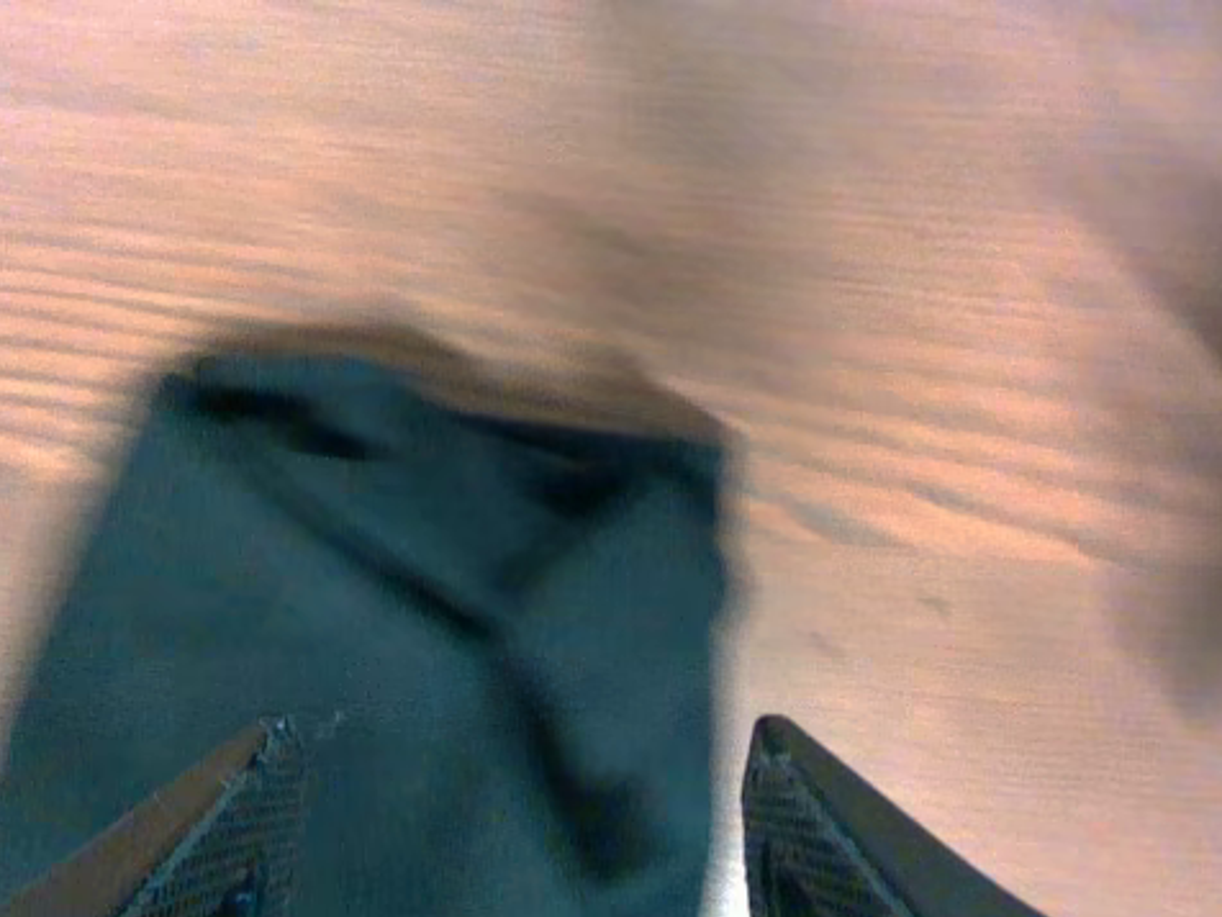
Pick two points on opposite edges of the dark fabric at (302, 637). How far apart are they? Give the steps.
Real span ≈ 22.9 cm
Endpoints: (49, 636), (711, 641)
Apparent span = √((711 - 49)² + (641 - 636)²) = 662 px
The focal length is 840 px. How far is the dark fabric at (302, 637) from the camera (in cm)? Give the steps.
Distance = focal length · real span / apparent span = 840 · 22.9 / 662 = 29.1 cm
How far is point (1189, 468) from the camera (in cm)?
28.2
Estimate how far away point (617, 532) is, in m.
0.277
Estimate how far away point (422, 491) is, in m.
0.288
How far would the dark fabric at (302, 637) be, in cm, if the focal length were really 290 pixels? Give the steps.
Distance = focal length · real span / apparent span = 290 · 22.9 / 662 = 10.0 cm
